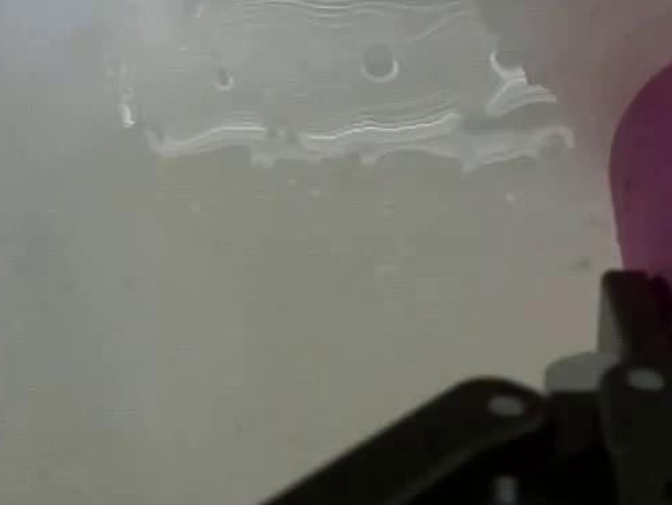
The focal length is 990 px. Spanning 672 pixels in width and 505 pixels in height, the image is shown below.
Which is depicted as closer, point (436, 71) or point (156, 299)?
point (436, 71)

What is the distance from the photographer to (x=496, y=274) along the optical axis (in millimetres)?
259

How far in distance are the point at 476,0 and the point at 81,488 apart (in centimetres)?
15.5

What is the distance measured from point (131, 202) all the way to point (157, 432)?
2.84 inches

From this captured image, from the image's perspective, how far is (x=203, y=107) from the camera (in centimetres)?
23.4

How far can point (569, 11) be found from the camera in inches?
8.67

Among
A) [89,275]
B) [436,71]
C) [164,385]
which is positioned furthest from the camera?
[164,385]

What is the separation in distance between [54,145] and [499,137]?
0.103m

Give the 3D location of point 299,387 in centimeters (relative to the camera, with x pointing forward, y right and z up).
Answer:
(27.9, -0.9, -3.7)

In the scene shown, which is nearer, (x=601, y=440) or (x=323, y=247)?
(x=601, y=440)

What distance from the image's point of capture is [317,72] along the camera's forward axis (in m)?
0.229

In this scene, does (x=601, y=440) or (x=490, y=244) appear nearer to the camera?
(x=601, y=440)

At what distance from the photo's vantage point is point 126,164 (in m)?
0.241

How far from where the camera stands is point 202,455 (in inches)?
11.44

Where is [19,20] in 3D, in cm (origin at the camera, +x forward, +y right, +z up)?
(21.9, -6.6, 4.9)

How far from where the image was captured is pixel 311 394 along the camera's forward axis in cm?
28.0

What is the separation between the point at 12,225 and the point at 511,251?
119mm

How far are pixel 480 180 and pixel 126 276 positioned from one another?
0.300 ft

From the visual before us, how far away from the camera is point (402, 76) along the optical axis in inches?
9.02

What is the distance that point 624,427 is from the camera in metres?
0.108

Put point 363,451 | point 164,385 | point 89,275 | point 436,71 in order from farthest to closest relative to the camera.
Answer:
point 164,385 > point 89,275 > point 436,71 > point 363,451

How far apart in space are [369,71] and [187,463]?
0.129 metres

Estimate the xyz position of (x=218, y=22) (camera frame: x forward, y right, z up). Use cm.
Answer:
(22.2, -2.5, 5.1)
